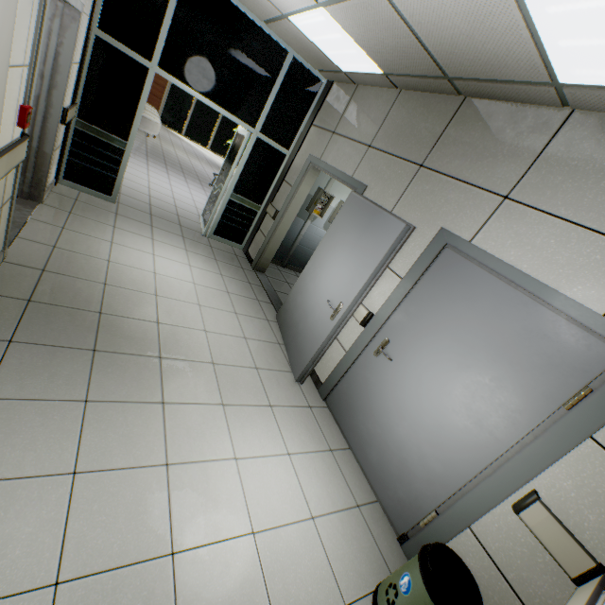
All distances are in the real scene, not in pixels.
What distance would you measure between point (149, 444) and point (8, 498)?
27.3 inches

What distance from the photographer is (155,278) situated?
3715 mm

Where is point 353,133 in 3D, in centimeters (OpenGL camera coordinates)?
(70, 232, -416)

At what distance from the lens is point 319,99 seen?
507 centimetres

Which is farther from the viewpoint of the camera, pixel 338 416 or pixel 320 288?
pixel 320 288

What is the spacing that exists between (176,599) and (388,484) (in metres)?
1.77

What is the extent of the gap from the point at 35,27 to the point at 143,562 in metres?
3.24

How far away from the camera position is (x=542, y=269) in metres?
2.10

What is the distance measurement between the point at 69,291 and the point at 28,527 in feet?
6.54

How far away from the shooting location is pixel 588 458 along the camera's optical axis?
1.73 m

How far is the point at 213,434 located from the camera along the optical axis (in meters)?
2.36

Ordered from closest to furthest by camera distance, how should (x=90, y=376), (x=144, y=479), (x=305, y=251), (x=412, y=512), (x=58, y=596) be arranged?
(x=58, y=596) < (x=144, y=479) < (x=90, y=376) < (x=412, y=512) < (x=305, y=251)

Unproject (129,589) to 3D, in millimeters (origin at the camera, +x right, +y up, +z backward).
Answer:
(-825, -1373, -1447)

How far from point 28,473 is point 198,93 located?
4883 millimetres

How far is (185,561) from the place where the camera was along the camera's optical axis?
1.64 metres

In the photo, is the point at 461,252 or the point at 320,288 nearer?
the point at 461,252

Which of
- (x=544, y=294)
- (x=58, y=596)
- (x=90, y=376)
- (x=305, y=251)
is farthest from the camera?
(x=305, y=251)

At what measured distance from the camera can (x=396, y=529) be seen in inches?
97.3

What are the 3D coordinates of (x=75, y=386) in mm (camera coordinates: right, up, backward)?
(-1585, -583, -2109)

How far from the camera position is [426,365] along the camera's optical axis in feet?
8.47

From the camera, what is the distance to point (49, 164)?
3.57 meters

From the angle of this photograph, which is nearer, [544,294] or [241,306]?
[544,294]

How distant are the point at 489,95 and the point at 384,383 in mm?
2718
